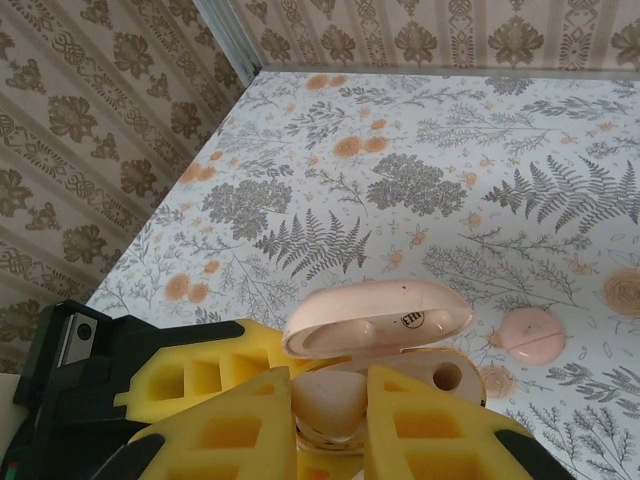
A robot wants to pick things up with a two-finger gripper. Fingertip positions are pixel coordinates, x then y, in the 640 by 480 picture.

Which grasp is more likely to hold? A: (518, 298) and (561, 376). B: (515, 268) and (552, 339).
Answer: A

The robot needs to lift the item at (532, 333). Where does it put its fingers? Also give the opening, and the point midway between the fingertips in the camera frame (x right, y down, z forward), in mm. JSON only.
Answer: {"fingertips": [[487, 325], [576, 351]], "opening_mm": 72, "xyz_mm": [183, 87, 342]}

